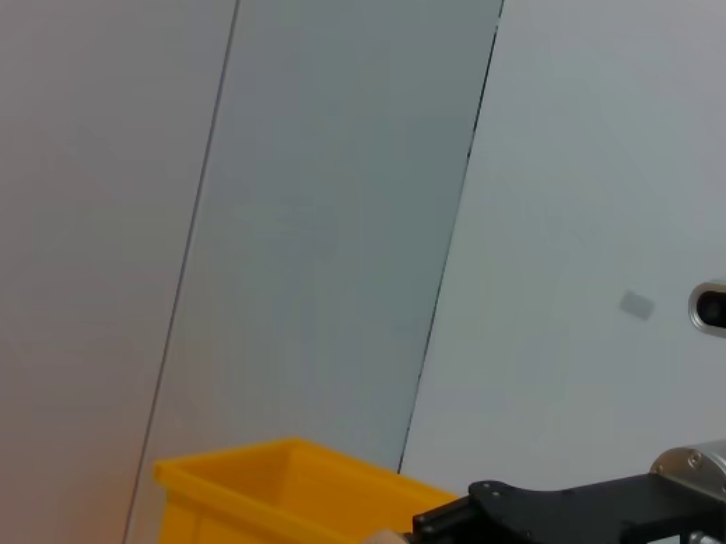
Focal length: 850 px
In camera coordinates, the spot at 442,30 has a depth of 78.8 cm.
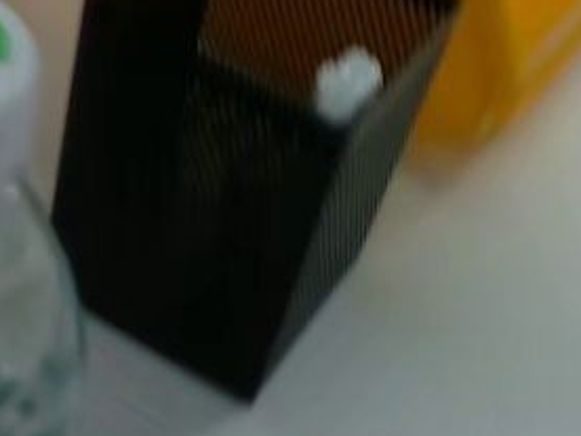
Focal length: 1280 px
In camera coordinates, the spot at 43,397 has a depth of 20.9 cm.
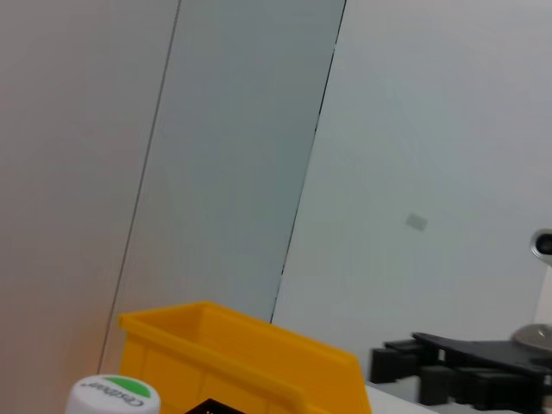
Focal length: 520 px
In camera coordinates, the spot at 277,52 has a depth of 72.8 cm.
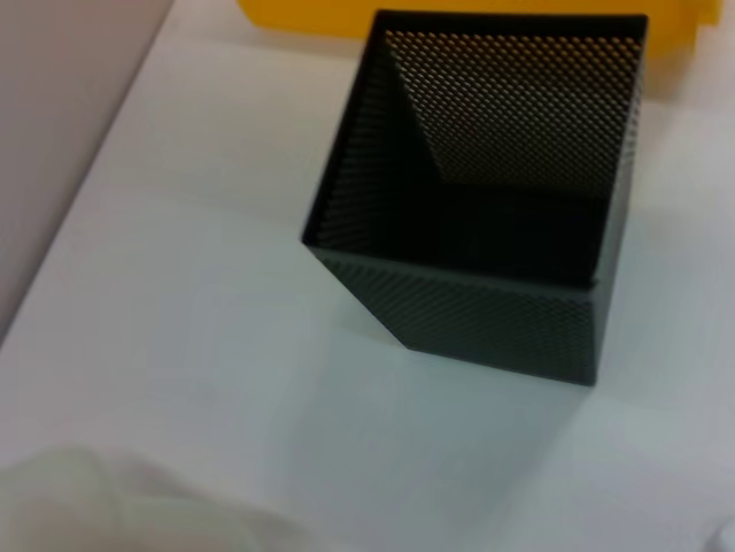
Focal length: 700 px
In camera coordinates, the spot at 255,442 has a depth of 27.8 cm.
